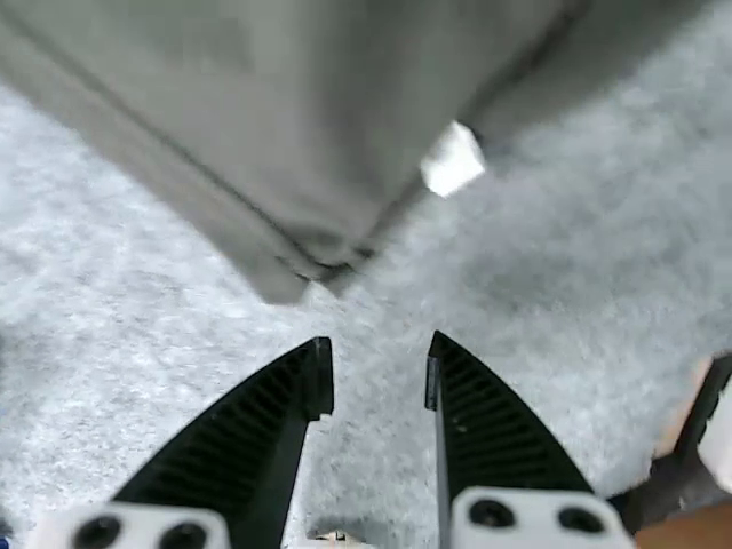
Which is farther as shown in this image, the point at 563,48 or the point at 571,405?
the point at 571,405

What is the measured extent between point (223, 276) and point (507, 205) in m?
0.104

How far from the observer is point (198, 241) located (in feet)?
0.607

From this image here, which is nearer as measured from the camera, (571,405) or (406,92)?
(406,92)

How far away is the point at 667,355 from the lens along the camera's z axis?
0.202 meters

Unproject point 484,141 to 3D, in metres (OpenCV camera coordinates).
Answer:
(0.042, -0.040, 0.166)

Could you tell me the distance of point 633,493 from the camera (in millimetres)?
235

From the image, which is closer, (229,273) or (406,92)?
(406,92)

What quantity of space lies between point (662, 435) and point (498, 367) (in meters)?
0.081

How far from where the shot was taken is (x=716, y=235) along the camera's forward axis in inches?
7.06

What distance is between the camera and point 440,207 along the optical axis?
17.7cm

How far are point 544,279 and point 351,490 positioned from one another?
0.434 feet

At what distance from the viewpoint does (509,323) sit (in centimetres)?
19.8

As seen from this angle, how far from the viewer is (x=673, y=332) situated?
0.197 m

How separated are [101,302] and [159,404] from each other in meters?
0.052

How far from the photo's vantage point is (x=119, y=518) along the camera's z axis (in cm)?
7.2

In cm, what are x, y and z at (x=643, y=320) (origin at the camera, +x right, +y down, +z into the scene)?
(10.9, 2.0, 19.5)
